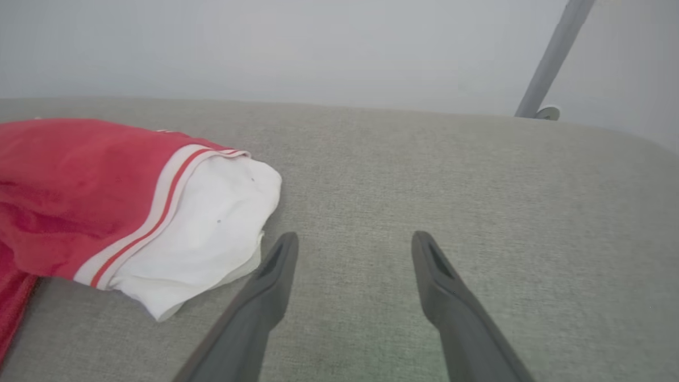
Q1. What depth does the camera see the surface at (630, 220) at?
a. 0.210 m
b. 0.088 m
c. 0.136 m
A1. a

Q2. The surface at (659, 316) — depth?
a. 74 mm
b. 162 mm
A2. b

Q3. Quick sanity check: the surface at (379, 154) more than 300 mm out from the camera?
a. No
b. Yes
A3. a

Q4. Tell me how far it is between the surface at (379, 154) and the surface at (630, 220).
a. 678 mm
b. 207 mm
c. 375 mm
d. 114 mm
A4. b

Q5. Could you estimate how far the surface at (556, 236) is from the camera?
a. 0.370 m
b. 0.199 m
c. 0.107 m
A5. b

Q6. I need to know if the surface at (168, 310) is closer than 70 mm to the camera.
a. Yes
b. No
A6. b

